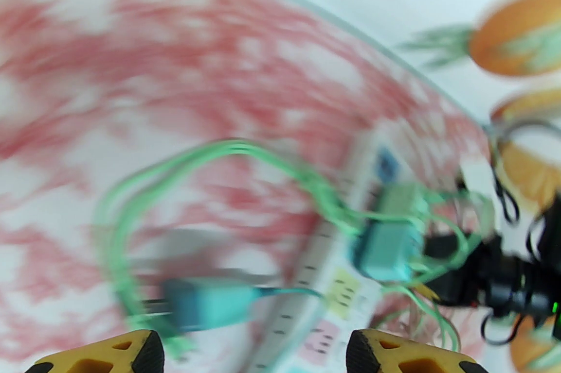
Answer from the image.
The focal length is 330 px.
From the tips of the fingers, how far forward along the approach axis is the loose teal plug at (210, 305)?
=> 6.1 cm
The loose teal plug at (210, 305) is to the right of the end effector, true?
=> No
